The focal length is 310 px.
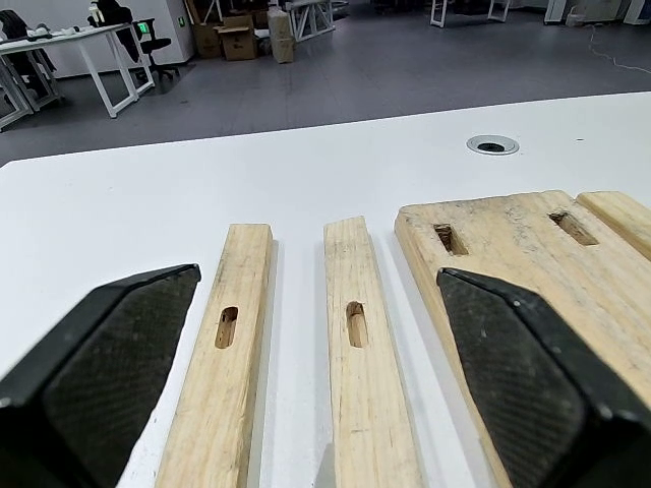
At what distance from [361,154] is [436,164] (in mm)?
94

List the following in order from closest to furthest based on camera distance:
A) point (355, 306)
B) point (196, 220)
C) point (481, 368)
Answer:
1. point (481, 368)
2. point (355, 306)
3. point (196, 220)

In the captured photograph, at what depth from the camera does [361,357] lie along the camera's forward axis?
0.162m

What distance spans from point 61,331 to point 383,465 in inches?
4.81

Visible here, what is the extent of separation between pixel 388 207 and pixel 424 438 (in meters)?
0.206

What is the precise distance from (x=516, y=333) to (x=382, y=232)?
22.1cm

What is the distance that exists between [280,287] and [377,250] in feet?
0.287

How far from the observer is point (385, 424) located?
13.7 centimetres

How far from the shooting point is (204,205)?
12.98 inches

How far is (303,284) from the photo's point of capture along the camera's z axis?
23.6 centimetres

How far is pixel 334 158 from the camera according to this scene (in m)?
0.392

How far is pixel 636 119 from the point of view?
415 millimetres

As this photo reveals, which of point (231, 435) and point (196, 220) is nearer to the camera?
point (231, 435)

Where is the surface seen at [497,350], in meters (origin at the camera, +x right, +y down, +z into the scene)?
(0.037, 0.019, 0.066)

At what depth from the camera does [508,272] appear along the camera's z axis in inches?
7.64

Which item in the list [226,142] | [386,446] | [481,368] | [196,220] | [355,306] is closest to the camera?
[481,368]

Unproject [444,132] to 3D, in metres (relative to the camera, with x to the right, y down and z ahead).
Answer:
(0.161, -0.177, 0.426)

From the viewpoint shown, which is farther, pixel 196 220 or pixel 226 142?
pixel 226 142

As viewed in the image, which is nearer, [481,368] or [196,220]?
[481,368]

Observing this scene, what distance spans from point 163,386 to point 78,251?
286 mm

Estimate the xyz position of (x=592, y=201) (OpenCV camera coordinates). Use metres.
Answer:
(0.218, -0.049, 0.253)

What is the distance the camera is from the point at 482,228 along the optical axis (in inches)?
9.05

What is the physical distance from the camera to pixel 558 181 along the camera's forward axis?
1.046 ft
